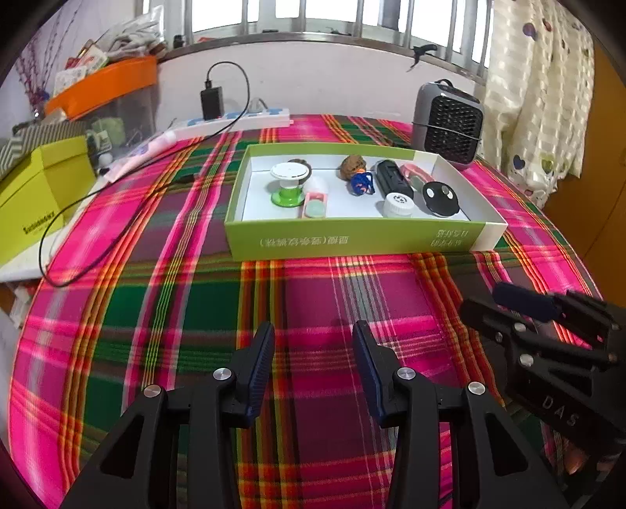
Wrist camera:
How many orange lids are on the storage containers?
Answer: One
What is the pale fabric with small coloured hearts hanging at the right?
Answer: A curtain
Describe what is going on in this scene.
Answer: Black robot grippers reach over a table covered with a bright plaid cloth. A shallow green and white box of small items sits on the table, with a power strip and a small dark appliance behind it. Storage boxes are at the left, and a curtain hangs by a barred window at the back.
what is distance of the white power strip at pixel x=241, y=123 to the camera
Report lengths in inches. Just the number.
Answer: 14.7
